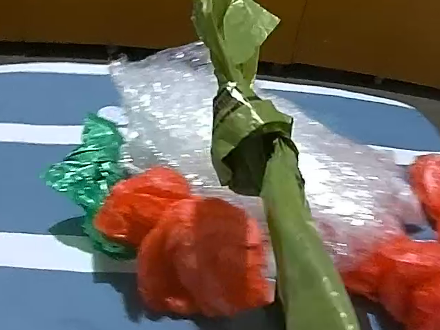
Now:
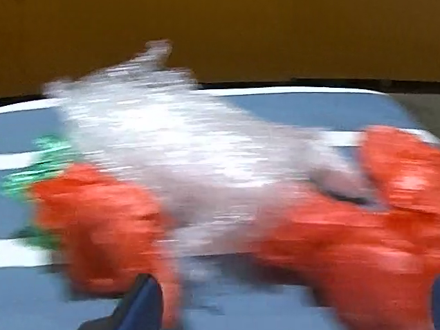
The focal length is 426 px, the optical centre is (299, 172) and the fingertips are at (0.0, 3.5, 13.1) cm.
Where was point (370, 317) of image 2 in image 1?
out of view
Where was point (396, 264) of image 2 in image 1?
out of view
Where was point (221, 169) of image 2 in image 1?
[321, 197]
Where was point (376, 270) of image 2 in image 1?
out of view
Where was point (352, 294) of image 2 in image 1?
out of view
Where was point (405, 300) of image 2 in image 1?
out of view
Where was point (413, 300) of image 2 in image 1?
out of view
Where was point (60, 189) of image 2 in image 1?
[148, 201]
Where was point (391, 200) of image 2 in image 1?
out of view
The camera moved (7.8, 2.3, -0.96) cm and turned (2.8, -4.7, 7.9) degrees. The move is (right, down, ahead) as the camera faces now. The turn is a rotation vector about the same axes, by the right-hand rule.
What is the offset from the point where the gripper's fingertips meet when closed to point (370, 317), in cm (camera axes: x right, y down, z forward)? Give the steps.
In image 1: out of view, so can't triangulate
Depth by eye ≈ 19.9 cm
Right of the camera ≈ 3.5 cm
Down from the camera ≈ 7.1 cm
From the fingertips = (right, down, depth) - fingertips = (3.5, 7.1, 19.9) - (0.0, 3.5, 13.1) = (3.5, 3.6, 6.8) cm
Is that point where the fingertips would close? no
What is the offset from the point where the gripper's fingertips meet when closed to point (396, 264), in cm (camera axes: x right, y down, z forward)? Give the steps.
In image 1: out of view, so can't triangulate
Depth by eye ≈ 18.9 cm
Right of the camera ≈ 4.4 cm
Down from the camera ≈ 4.2 cm
From the fingertips = (right, down, depth) - fingertips = (4.4, 4.2, 18.9) - (0.0, 3.5, 13.1) = (4.4, 0.7, 5.8) cm
Is that point where the fingertips would close? no
